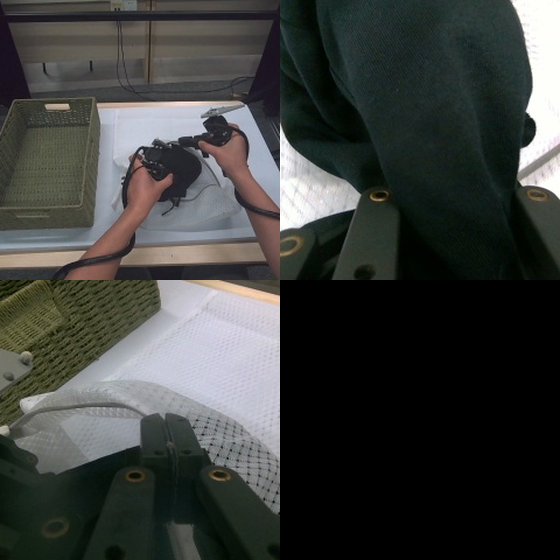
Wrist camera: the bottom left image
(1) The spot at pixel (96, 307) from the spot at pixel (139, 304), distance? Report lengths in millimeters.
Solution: 73
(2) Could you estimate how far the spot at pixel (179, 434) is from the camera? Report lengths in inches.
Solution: 3.7
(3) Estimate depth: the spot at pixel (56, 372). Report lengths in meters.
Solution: 0.336
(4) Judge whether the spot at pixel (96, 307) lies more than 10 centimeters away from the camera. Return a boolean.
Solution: True
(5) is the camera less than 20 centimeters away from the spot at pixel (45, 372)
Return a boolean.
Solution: False
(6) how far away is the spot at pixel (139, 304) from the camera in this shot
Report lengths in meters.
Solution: 0.368
